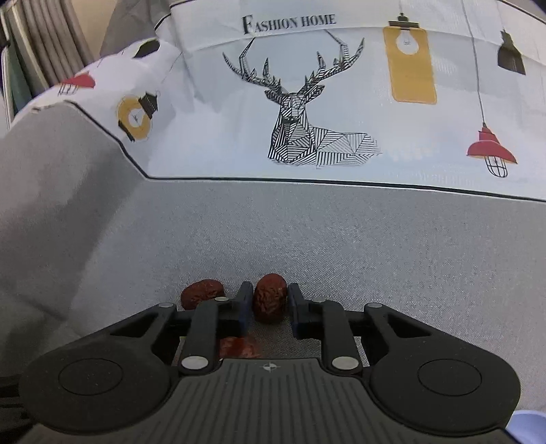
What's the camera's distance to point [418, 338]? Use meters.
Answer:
approximately 0.061 meters
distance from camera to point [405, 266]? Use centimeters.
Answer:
approximately 16.8 centimeters
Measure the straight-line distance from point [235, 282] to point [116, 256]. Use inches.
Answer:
approximately 5.5 inches
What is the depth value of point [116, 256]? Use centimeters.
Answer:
approximately 22.9 centimeters
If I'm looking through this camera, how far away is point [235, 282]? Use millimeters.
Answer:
approximately 188 millimeters
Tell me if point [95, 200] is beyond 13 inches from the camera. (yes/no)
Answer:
no
